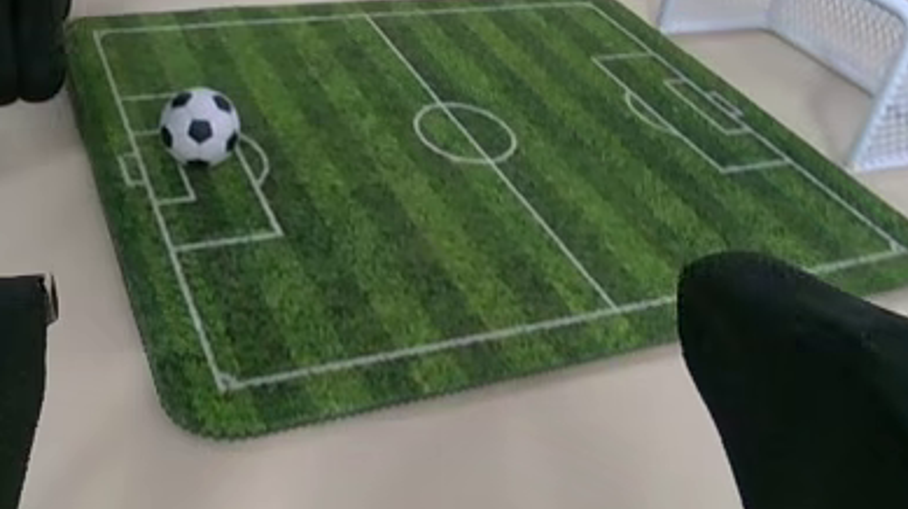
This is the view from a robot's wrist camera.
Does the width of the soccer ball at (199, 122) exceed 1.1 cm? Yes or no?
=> Yes.
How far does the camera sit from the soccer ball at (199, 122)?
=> Around 25.8 cm.
